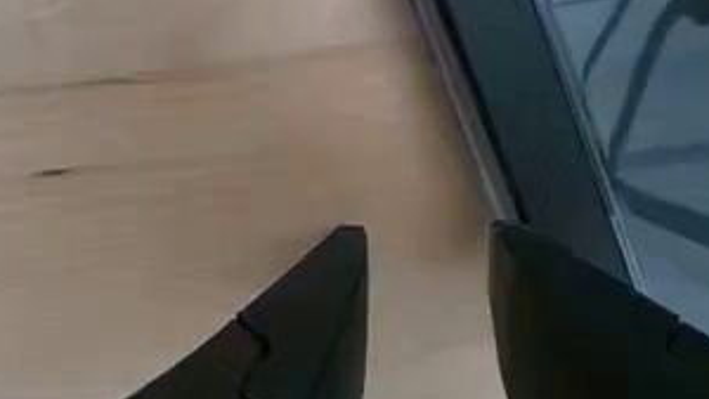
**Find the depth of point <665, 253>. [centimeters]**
13.6 cm

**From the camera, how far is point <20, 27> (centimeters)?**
9.2 cm

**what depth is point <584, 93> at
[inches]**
4.9 in

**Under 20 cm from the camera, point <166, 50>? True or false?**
true

